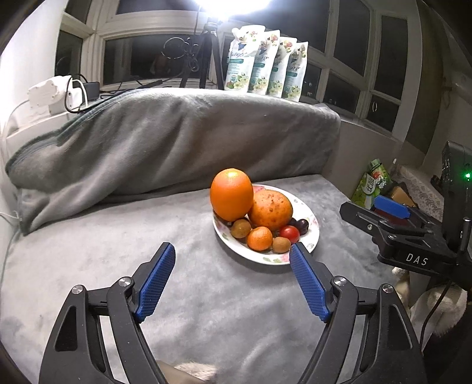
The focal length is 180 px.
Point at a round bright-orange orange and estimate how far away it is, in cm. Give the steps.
Pixel: (232, 193)
Edges: (222, 170), (240, 218)
Span in the image = √((240 - 222)² + (218 - 170)²) = 51 px
Actual span ≈ 7.2 cm
Depth = focal length · actual span / span in the image = 180 · 7.2 / 51 = 25.4 cm
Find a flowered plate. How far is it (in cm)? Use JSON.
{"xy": [269, 258], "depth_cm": 23.4}
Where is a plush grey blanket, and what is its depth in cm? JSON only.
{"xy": [150, 143], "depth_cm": 26.6}
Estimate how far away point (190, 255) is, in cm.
24.6
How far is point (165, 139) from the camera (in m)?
0.276
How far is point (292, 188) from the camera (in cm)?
41.8
